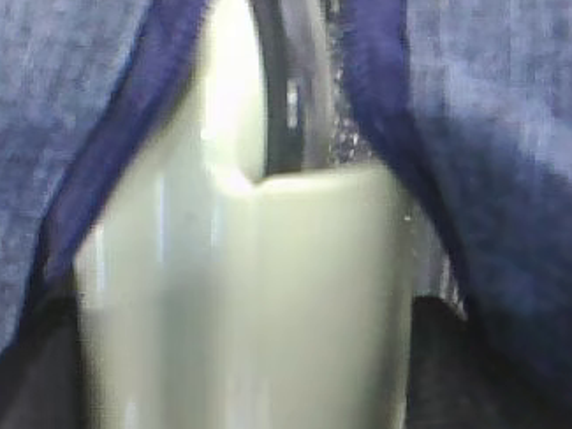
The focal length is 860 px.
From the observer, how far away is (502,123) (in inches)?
3.35

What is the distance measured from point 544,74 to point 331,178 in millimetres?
23

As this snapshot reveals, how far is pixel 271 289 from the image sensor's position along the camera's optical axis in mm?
89

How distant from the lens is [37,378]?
0.304 feet

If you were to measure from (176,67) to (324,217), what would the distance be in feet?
0.070

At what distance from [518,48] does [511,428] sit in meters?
0.037

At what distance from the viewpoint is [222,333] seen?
9.1 centimetres

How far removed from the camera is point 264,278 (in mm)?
89

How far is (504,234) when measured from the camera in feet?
0.298

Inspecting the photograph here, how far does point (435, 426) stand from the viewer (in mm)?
98

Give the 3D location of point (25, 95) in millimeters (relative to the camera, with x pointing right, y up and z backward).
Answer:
(-27, 12, -89)

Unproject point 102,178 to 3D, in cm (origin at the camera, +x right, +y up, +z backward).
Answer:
(-2.0, 0.4, -9.2)

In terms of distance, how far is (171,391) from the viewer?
0.094m

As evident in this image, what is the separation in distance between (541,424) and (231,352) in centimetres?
3.1

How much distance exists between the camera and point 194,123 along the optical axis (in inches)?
3.37

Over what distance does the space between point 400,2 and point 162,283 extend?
0.038 meters

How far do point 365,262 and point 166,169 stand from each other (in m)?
0.023

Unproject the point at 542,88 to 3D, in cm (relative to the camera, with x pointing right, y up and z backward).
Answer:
(2.5, 1.2, -8.5)
